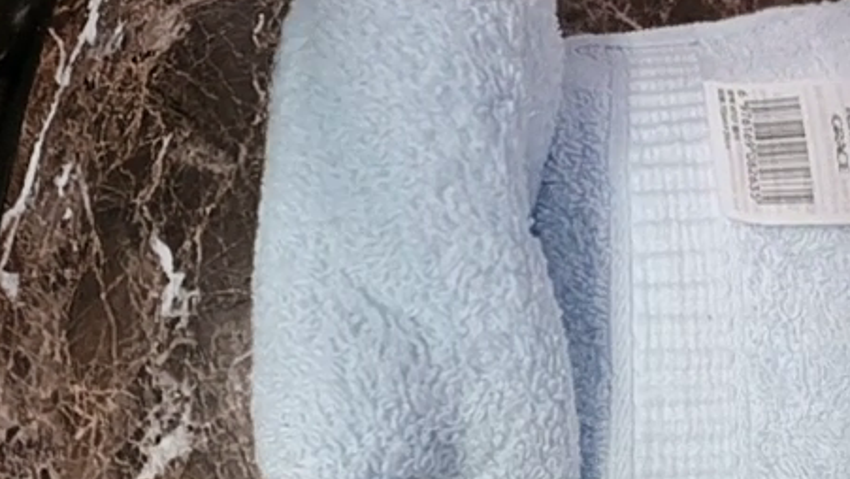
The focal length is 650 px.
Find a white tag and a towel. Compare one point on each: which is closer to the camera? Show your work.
White tag: at (809, 153), depth ≈ 10.9 cm
Towel: at (415, 370), depth ≈ 8.5 cm
Comparison: 8.5 < 10.9
Answer: towel
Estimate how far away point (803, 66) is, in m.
0.12
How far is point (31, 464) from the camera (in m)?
0.16
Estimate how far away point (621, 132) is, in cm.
12.9
